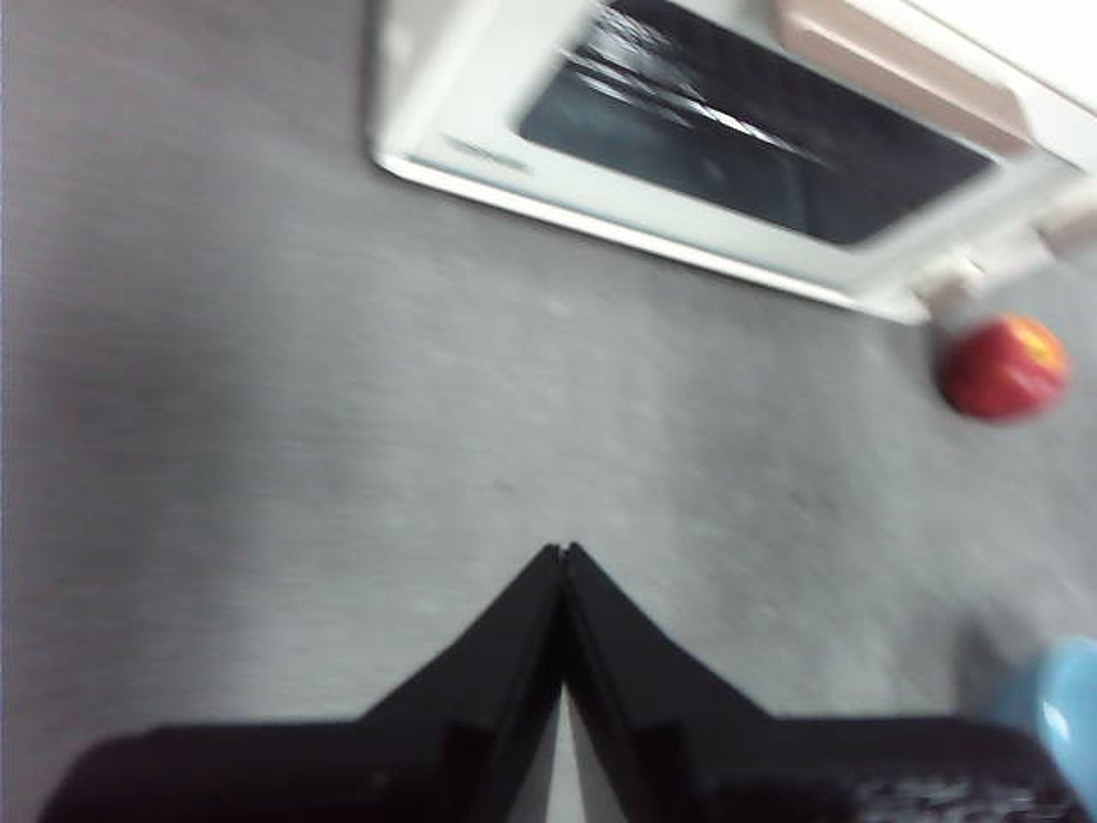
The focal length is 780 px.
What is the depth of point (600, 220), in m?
0.40
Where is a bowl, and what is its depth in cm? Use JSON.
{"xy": [1060, 712], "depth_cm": 47.1}
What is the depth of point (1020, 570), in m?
0.55
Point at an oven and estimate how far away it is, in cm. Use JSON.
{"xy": [499, 120], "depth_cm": 33.0}
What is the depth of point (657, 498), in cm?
40.4
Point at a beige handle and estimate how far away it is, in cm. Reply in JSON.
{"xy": [902, 67], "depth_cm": 27.4}
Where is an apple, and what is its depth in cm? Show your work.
Pixel: (1003, 369)
Edge pixels: (979, 324), (1026, 417)
Span in the image = √((1026 - 979)² + (417 - 324)²) = 104 px
Actual span ≈ 7.3 cm
Depth = focal length · actual span / span in the image = 780 · 7.3 / 104 = 54.8 cm
